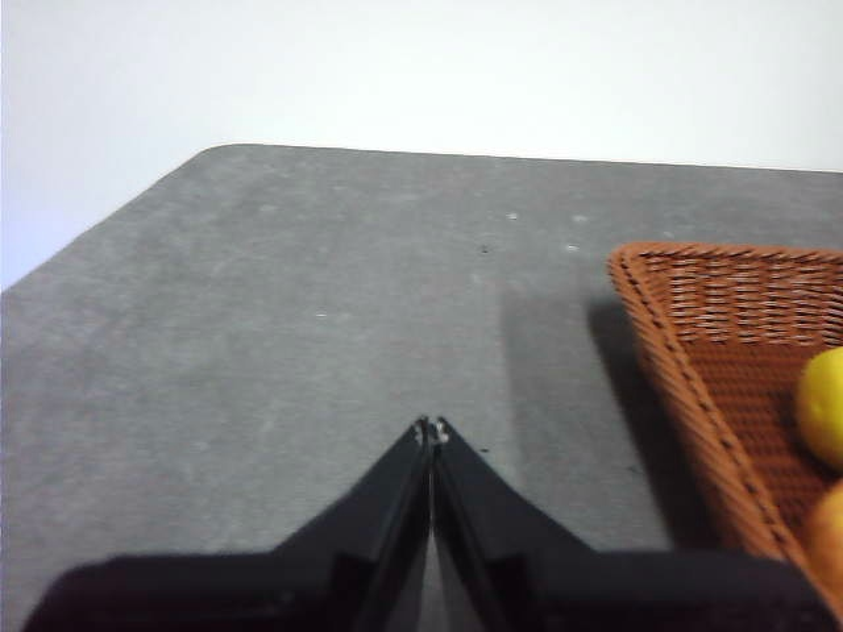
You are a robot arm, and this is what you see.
**Would moving the gripper ahead by 20 centimetres leave its fingertips short of the lemon located at (822, 404)? (Y/N)**
N

**Please indicate whether the robot's gripper is to the left or right of the lemon located at (822, 404) in the image.**
left

**So in this frame, is the gripper off to the left or the right of the basket located at (711, 344)?**
left

